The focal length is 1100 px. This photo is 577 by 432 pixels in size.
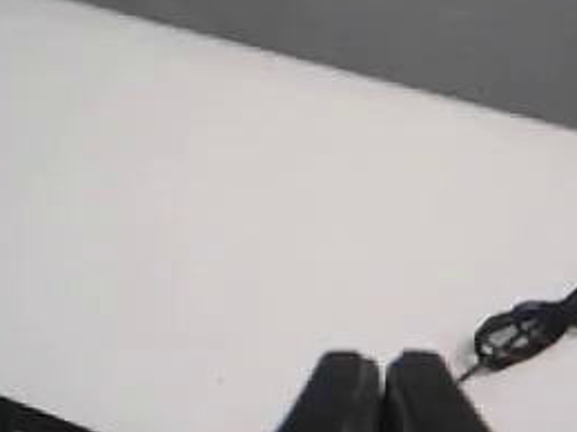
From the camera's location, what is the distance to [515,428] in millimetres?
496

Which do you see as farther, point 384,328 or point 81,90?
point 81,90

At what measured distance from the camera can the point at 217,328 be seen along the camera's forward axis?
552 millimetres

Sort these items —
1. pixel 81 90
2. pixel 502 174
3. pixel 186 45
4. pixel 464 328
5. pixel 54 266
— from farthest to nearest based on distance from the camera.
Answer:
pixel 186 45 → pixel 81 90 → pixel 502 174 → pixel 54 266 → pixel 464 328

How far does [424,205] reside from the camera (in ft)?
2.106

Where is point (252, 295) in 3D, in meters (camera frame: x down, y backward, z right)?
(0.041, -0.573, -0.018)

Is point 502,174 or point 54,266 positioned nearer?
point 54,266

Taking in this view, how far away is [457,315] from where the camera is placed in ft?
1.835

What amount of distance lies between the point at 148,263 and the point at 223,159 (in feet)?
0.366

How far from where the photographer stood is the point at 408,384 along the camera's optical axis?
10.6cm

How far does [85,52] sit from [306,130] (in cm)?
19.0

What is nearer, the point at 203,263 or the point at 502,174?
the point at 203,263

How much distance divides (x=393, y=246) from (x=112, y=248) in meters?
0.154

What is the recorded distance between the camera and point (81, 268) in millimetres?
592

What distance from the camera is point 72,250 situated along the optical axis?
605mm

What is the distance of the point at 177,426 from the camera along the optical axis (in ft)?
1.636

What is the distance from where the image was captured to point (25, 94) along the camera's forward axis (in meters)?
0.750

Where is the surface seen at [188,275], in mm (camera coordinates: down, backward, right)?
(31, -587, -53)

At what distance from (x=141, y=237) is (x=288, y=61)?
0.234m

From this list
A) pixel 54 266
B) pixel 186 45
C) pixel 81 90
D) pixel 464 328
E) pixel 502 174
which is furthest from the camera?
pixel 186 45

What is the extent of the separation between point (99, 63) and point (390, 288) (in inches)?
12.51

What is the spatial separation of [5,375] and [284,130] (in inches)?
10.31

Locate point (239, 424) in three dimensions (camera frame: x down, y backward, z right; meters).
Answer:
(0.093, -0.498, -0.022)
